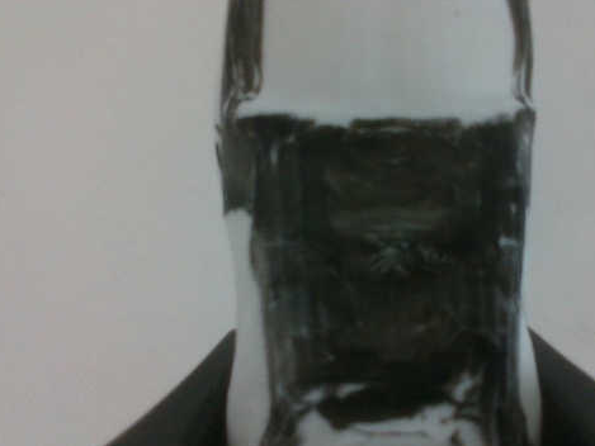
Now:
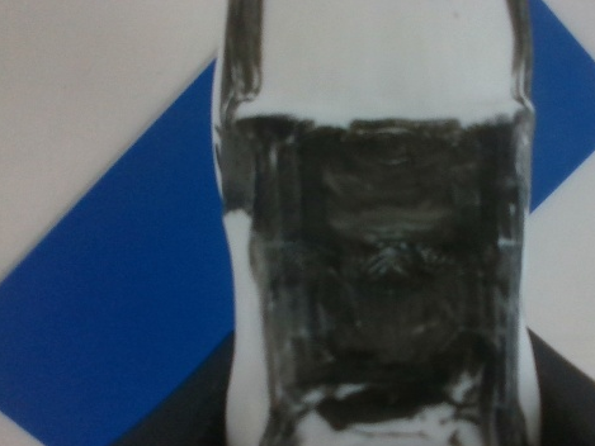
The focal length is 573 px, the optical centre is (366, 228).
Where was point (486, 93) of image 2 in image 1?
moved
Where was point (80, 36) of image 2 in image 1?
out of view
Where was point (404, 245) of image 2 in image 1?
moved
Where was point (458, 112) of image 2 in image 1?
moved
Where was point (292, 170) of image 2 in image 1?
moved
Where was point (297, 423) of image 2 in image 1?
moved
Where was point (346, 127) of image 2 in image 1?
moved
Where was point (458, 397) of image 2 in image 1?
moved
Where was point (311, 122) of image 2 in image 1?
moved
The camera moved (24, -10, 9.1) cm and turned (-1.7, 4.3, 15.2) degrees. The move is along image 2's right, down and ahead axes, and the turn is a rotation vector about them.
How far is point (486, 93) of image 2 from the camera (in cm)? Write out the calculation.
Same point in image 1: it moved, so can't triangulate
Depth: about 7.9 cm
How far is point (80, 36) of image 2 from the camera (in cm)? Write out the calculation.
Same point in image 1: out of view, so can't triangulate
Depth: about 16.2 cm
